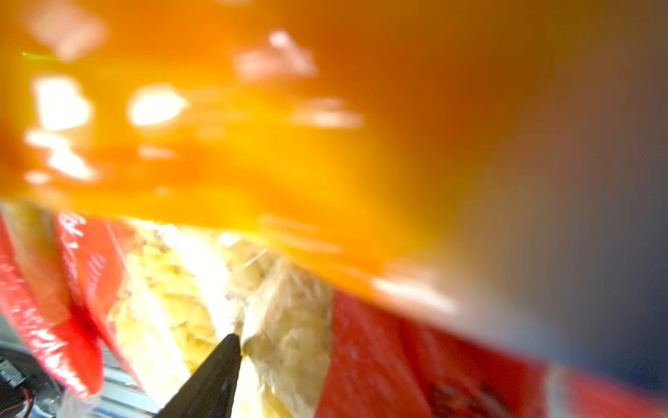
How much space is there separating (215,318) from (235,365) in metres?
0.03

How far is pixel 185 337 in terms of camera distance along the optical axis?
11.4 centimetres

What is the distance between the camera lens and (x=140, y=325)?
0.403 ft

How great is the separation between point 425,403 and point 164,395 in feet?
0.43

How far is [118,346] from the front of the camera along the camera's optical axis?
0.13 metres

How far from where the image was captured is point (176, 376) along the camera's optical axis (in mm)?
118

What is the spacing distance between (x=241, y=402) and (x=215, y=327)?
0.105ft

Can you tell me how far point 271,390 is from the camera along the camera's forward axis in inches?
3.38

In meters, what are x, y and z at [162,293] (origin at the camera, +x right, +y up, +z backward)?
(-0.079, -0.038, -0.117)

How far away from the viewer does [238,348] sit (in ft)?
0.31

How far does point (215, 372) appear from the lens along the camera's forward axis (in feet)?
0.25

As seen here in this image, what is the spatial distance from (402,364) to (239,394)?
0.06 metres

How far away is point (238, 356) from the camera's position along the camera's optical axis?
0.09 m

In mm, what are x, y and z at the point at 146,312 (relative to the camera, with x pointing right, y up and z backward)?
(-90, -49, -121)

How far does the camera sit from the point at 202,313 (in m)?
0.11

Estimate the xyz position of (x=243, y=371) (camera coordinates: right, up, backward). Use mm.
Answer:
(-30, -58, -91)
